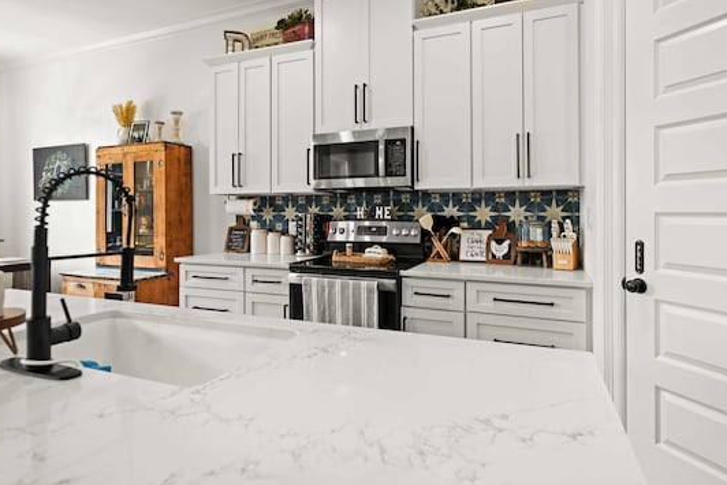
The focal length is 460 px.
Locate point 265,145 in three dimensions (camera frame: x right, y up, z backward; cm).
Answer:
(-71, 71, -334)

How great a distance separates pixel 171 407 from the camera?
784mm

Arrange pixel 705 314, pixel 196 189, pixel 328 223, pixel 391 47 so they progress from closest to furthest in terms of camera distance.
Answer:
pixel 705 314 < pixel 391 47 < pixel 328 223 < pixel 196 189

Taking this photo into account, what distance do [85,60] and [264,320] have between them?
4614 millimetres

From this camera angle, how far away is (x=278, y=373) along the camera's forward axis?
95 cm

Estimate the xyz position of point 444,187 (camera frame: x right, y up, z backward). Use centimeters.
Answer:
(49, 33, -273)

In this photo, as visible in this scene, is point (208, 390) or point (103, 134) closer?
point (208, 390)

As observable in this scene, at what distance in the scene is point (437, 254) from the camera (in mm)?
3003

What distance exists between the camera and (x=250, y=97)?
3364 mm

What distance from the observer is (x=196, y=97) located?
13.3 ft

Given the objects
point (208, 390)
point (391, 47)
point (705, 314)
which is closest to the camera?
point (208, 390)

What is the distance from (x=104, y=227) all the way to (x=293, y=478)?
13.6ft

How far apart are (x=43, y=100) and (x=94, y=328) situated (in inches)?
184

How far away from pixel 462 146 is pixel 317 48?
124 cm

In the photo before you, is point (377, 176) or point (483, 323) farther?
point (377, 176)

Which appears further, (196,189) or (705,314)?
(196,189)

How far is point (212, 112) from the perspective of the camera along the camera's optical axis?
3.52m

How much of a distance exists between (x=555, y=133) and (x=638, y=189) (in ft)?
2.49

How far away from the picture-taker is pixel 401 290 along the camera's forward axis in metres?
2.55

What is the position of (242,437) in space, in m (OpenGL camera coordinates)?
(-0.18, -0.29, -0.69)

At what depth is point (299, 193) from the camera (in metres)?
3.27

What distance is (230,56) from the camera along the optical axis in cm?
340

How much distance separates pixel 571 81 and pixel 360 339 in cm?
200
